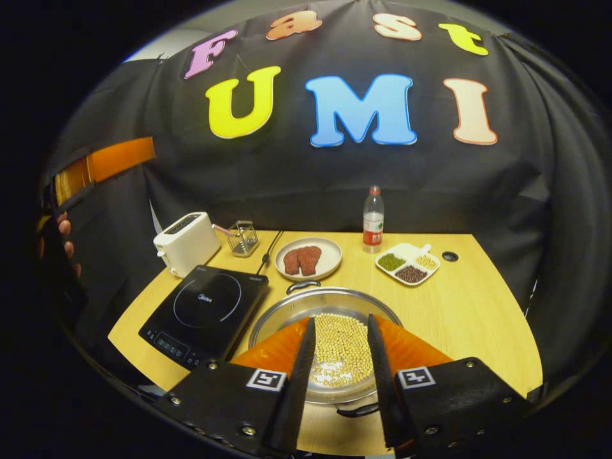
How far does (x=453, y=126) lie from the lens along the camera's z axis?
44.0cm

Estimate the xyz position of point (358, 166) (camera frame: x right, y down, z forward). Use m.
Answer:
(0.162, -0.232, 0.609)

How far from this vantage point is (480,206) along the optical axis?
515mm

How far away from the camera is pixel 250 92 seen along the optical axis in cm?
55.0

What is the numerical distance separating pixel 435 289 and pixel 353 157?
0.501 metres

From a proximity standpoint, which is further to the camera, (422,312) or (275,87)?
(275,87)

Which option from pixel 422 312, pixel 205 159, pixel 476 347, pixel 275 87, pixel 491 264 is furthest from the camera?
pixel 205 159

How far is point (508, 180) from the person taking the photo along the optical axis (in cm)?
42.0

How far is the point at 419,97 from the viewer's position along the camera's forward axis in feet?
1.425

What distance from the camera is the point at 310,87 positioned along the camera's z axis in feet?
1.684

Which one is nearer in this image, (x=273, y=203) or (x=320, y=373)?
(x=320, y=373)

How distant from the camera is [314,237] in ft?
2.476

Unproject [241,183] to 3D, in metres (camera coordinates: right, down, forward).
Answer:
(-0.255, -0.201, 0.748)

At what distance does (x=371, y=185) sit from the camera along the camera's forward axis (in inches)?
24.84

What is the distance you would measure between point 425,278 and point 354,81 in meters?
0.694

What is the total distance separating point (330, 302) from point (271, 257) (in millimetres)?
315

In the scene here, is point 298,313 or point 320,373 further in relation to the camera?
point 298,313

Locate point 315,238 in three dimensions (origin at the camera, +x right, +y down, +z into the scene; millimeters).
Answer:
(31, 35, 688)

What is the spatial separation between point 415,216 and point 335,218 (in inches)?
11.35

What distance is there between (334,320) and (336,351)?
85mm

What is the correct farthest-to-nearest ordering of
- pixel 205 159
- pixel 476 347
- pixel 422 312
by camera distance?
pixel 205 159 → pixel 422 312 → pixel 476 347

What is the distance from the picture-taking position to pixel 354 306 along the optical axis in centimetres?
38.8

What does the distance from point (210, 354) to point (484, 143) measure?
37.82 inches
